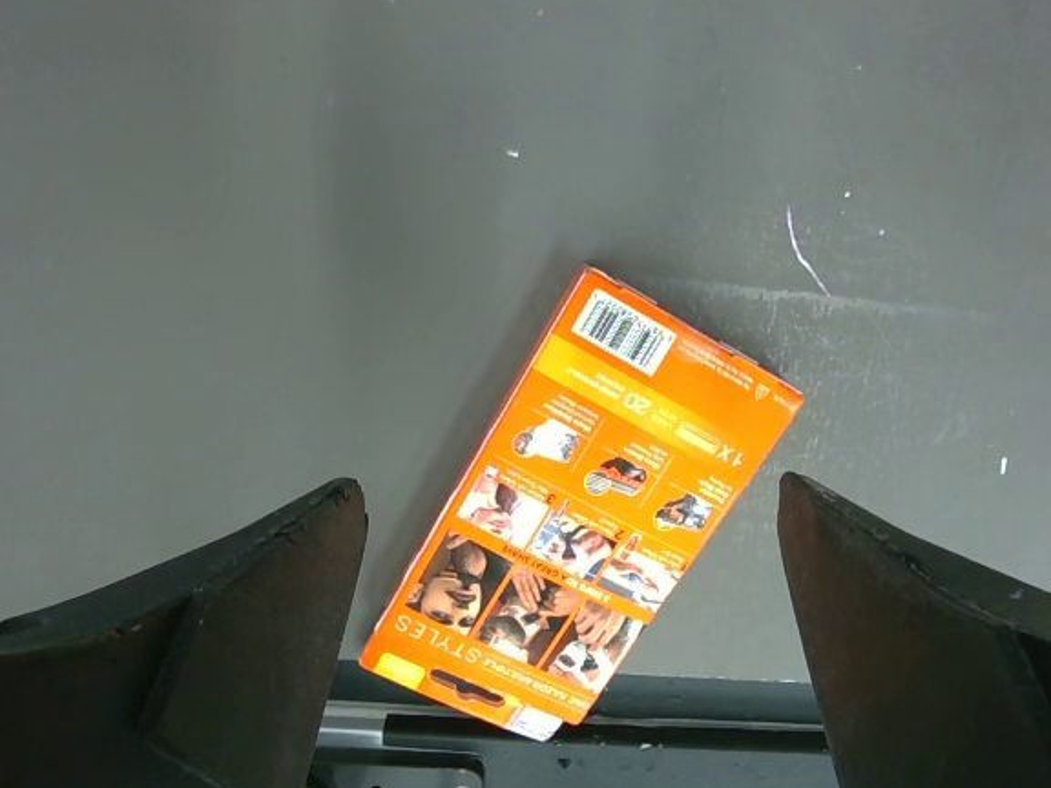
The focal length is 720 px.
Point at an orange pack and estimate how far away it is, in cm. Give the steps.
Pixel: (634, 429)
Opposite edges: (473, 463), (678, 580)
Span in the image = sqrt((678 - 473)^2 + (580 - 463)^2) = 236 px
Actual span ≈ 9.7 cm
Depth = focal length * actual span / span in the image = 720 * 9.7 / 236 = 29.6 cm
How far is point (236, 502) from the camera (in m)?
0.30
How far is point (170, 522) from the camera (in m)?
0.30
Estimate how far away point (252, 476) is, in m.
0.30
